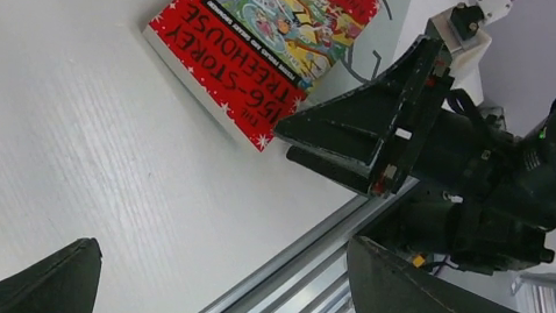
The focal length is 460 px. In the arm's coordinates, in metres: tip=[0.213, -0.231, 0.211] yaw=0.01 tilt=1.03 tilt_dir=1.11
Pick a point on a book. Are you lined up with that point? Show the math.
Book: at (263, 23)
Going straight down, the gripper lands at: (48, 219)
Error right in the image ≈ 0.161 m
Error up in the image ≈ 0.156 m
Image right, in the arm's axes = (cos(yaw), sin(yaw)) = (cos(0.01), sin(0.01)) = (1.000, 0.010)
Image up, in the arm's axes = (-sin(yaw), cos(yaw)) = (-0.010, 1.000)
Move = error right × image right + error up × image up = 0.161 × (1.000, 0.010) + 0.156 × (-0.010, 1.000) = (0.159, 0.158) m
Goal = tip + move = (0.213, -0.231) + (0.159, 0.158) = (0.372, -0.073) m
Distance to move = √(0.159² + 0.158²) = 0.224 m
Lined up (within 0.02 m)? 0.224 ≥ 0.02, so no
